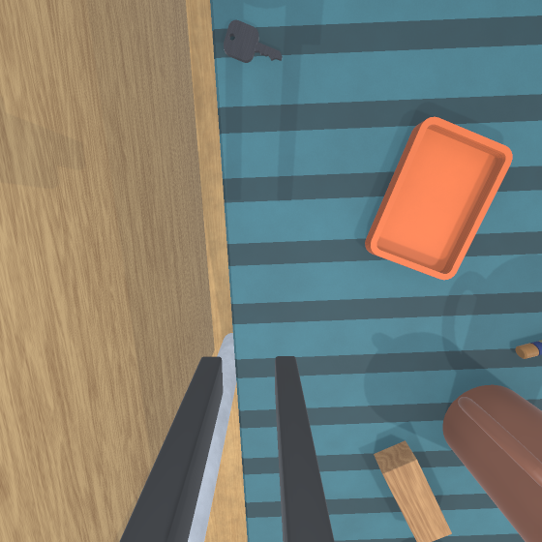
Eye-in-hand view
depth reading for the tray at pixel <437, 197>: 0.20 meters
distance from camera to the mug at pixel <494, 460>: 0.19 meters
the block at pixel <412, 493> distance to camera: 0.23 meters
